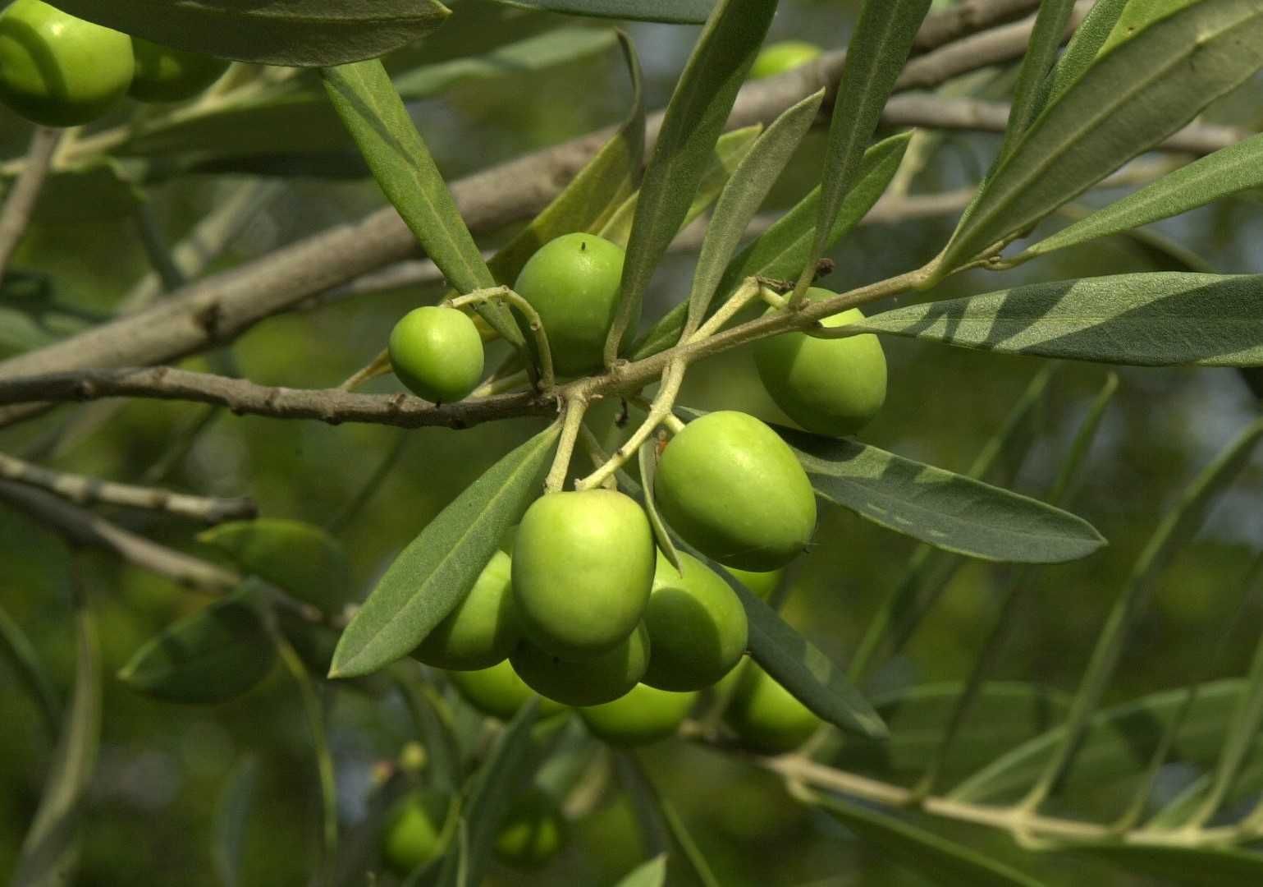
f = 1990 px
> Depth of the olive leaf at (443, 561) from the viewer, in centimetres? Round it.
26 cm
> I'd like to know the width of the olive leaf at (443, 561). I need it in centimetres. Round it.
1 cm
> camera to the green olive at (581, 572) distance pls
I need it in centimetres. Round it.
24 cm
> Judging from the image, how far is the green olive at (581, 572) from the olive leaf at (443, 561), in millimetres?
24 mm
